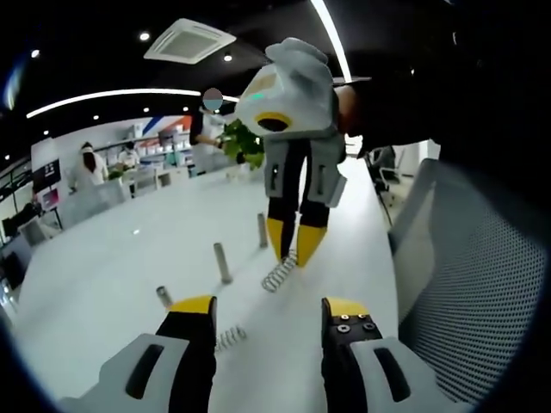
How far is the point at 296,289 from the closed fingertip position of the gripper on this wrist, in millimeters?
104

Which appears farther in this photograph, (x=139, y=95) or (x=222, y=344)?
(x=139, y=95)

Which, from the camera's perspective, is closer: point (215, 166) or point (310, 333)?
point (310, 333)

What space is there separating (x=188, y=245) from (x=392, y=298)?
35.4 centimetres

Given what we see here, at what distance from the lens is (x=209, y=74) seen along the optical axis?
290.3cm

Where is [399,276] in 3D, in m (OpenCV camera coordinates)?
(0.198, 0.100, 0.226)

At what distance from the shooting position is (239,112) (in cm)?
12.6

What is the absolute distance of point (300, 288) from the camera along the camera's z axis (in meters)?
0.211

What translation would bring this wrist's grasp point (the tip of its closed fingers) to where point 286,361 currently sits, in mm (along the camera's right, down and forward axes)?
(7, 71, 5)

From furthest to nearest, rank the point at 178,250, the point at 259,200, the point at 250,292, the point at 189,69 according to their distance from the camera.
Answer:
the point at 189,69 → the point at 259,200 → the point at 178,250 → the point at 250,292

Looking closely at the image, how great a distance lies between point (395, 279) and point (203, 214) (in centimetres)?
49.0

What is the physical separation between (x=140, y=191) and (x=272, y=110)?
112.88 inches

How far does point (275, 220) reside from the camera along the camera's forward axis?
18.4 cm

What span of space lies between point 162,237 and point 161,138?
157.43 inches

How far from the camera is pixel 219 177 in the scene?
45.39 inches

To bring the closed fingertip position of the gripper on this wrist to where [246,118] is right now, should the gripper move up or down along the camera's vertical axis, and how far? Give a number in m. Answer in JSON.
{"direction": "up", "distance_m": 0.134}

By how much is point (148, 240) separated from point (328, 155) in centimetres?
42.0

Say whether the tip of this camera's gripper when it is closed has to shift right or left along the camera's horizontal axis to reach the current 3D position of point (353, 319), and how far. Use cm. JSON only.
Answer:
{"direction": "right", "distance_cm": 3.7}

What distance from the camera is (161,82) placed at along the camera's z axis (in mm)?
2520

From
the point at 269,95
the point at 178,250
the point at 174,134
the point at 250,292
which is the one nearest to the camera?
the point at 269,95

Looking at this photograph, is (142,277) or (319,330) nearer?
(319,330)

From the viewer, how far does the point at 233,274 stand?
246mm

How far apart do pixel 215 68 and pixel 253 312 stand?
4182 millimetres

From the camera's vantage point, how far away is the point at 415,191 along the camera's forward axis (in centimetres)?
25.5

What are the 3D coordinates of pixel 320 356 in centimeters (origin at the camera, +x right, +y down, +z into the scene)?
(4.1, 12.7, 12.1)

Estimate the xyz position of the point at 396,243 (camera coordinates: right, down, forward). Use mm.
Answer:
(231, 58, 286)

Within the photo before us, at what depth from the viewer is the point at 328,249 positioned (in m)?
0.287
